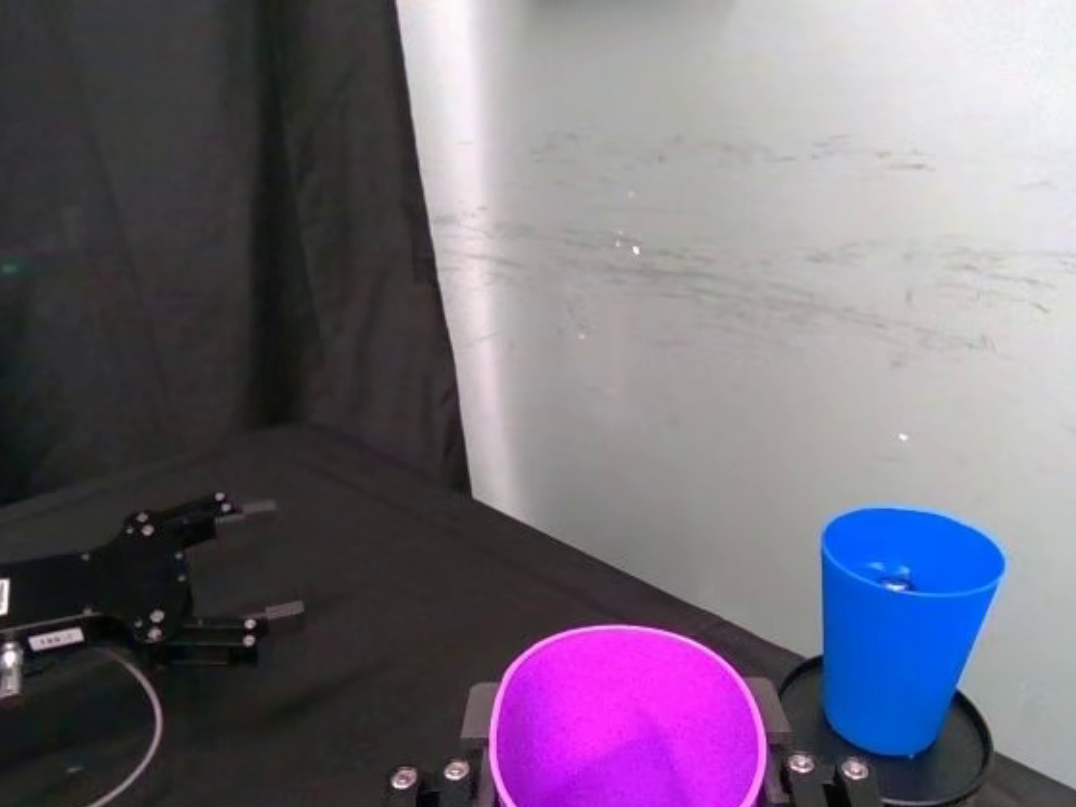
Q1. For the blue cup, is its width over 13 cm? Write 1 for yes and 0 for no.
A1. 0

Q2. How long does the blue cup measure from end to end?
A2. 9.7 cm

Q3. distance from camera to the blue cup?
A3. 25.8 cm

